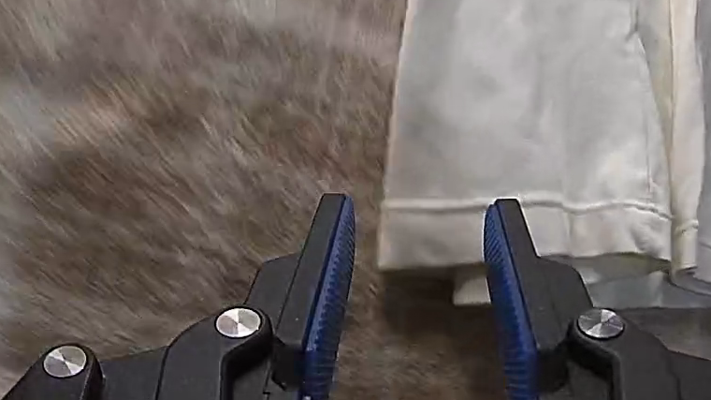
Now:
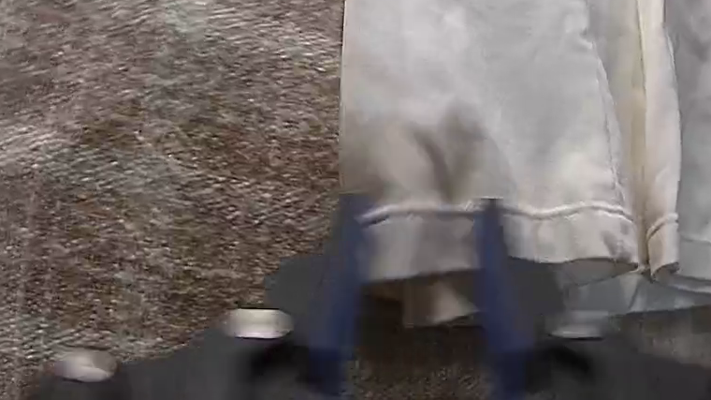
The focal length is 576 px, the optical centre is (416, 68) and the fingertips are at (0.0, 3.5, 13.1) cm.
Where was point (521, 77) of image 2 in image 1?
[567, 77]
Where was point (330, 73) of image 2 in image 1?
[389, 69]
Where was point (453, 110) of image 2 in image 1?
[502, 107]
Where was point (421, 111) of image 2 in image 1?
[472, 108]
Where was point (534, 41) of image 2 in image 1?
[580, 44]
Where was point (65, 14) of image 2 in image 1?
out of view
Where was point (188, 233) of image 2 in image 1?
[249, 219]
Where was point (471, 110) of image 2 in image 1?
[520, 107]
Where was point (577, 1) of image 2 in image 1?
[622, 6]
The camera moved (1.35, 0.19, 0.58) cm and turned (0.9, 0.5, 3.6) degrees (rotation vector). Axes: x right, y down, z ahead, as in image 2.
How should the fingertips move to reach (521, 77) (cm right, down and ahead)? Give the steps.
Same point in image 1: (567, 77)
Lens distortion: small
Corrected for the turn = (567, 77) rotated by (-0.9, -0.5, -3.6) degrees = (562, 77)
Shift in x = 562 - 521 = 41 px
Pixels from centre = 562 - 416 = 146 px
Depth = (focal length * move right - pixels from centre * move ahead) / shift = (576 * 1.35 - 146 * 0.58) / 41 = (777.6 - 84.68) / 41 = 692.92 / 41 = 16.9 cm
Right of the camera = (x - centre x) * depth / focal length = (521 - 416) * 16.9 / 576 = 3.1 cm
Down from the camera = (y - centre y) * depth / focal length = (77 - 68) * 16.9 / 576 = 0.3 cm
Offset = (right, down, depth) - fingertips = (3.1, 0.3, 16.9) - (0.0, 3.5, 13.1) = (3.1, -3.2, 3.8) cm
Is that point where the fingertips would close? no
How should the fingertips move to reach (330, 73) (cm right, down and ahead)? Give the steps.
Same point in image 1: (389, 69)
Lens distortion: small
Corrected for the turn = (389, 69) rotated by (-0.9, -0.5, -3.6) degrees = (384, 80)
Shift in x = 384 - 330 = 54 px
Pixels from centre = 384 - 416 = -32 px
Depth = (focal length * move right - pixels from centre * move ahead) / shift = (576 * 1.35 - (-32) * 0.58) / 54 = (777.6 - (-18.56)) / 54 = 796.16 / 54 = 14.7 cm
Right of the camera = (x - centre x) * depth / focal length = (330 - 416) * 14.7 / 576 = -2.2 cm
Down from the camera = (y - centre y) * depth / focal length = (73 - 68) * 14.7 / 576 = 0.1 cm
Offset = (right, down, depth) - fingertips = (-2.2, 0.1, 14.7) - (0.0, 3.5, 13.1) = (-2.2, -3.4, 1.6) cm
Is that point where the fingertips would close? no
